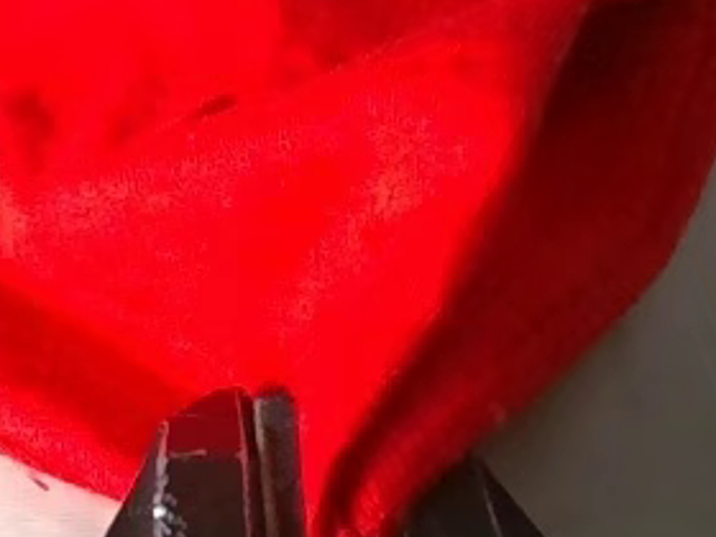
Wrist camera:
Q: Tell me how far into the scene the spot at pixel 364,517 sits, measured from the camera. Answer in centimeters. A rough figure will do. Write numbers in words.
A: Seven centimetres
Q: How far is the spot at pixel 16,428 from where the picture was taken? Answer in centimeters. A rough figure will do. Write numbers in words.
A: Ten centimetres
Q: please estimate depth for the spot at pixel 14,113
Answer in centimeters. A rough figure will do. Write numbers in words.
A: Twelve centimetres
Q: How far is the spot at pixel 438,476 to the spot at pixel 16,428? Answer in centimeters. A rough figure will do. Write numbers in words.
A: Five centimetres
